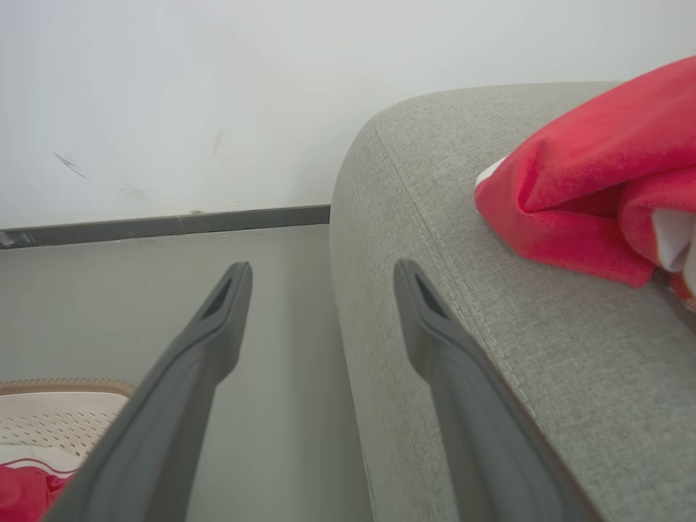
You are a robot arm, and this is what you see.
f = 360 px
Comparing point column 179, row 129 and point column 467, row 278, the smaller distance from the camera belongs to point column 467, row 278.
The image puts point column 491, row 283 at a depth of 20.3 cm.
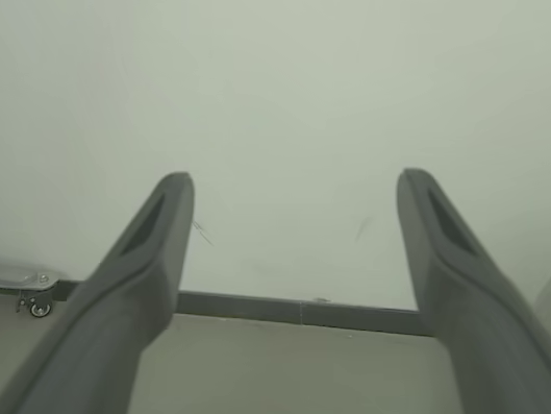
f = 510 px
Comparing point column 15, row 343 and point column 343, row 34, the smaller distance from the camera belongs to point column 343, row 34.
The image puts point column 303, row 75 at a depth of 70.9 cm.
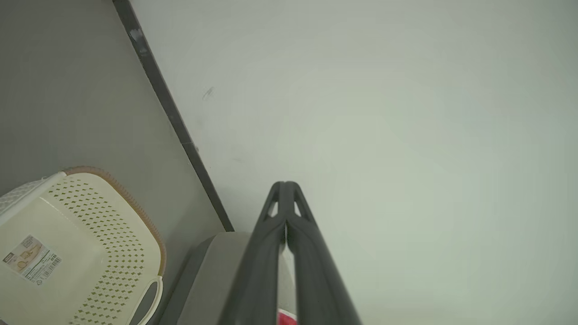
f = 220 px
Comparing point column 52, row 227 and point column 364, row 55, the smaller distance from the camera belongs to point column 52, row 227.
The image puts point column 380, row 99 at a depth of 68.9 cm.
